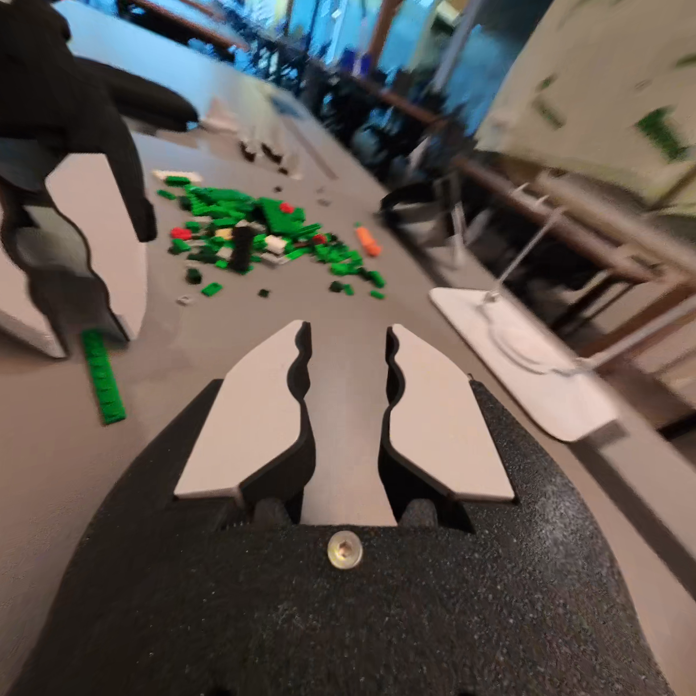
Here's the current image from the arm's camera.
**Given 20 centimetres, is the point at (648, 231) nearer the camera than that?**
Nope.

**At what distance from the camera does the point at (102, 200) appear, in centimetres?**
14.1 centimetres.

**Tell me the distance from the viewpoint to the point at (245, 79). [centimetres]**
116.7 centimetres.

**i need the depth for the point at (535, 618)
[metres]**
0.042 metres.

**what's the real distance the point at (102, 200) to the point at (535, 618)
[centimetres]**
20.9 centimetres.

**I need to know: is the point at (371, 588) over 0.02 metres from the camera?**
Yep.

